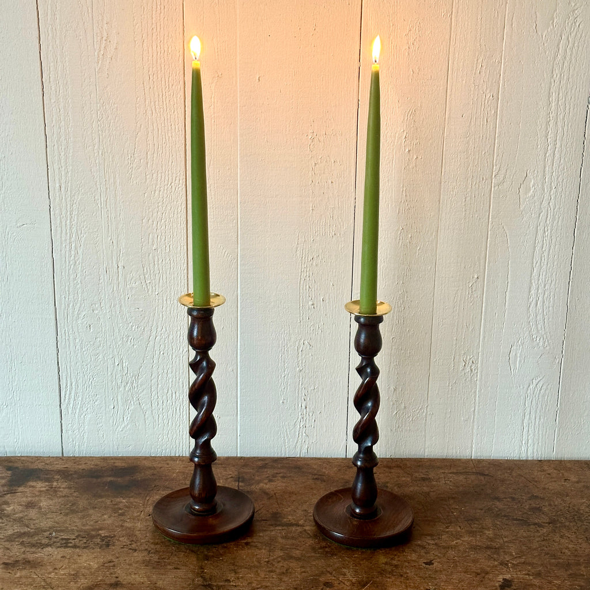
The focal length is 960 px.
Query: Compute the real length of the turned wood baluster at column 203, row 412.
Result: 251 millimetres
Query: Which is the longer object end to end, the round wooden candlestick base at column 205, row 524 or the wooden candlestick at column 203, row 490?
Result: The wooden candlestick
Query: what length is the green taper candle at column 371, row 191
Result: 331 millimetres
